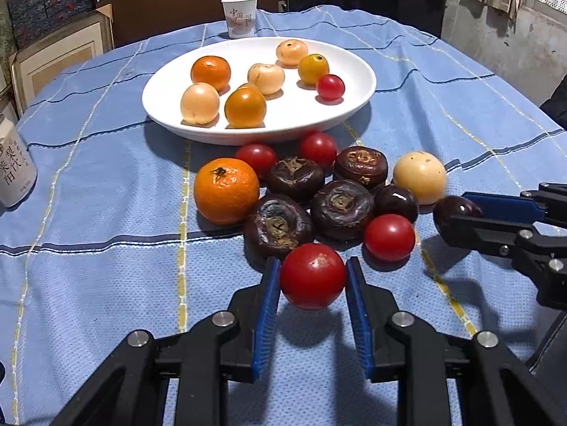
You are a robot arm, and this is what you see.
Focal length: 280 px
How wide does the hand have to open to take the orange mandarin @ (226, 191) (centimetres)? Number only. 4.3
How far away does the orange mandarin @ (226, 191) sit from the point where this was shot (centimetres)? Number only. 16.6
From where this photo was taken, how far away is the red tomato @ (313, 282) (centimetres)? Number only. 10.9
Ranking the paper cup @ (239, 17) and the pale yellow fruit @ (420, 177) by distance from the camera, which comes out farther? paper cup
Depth to the blue tablecloth @ (85, 261), please. Answer in centimetres. Number only. 15.3
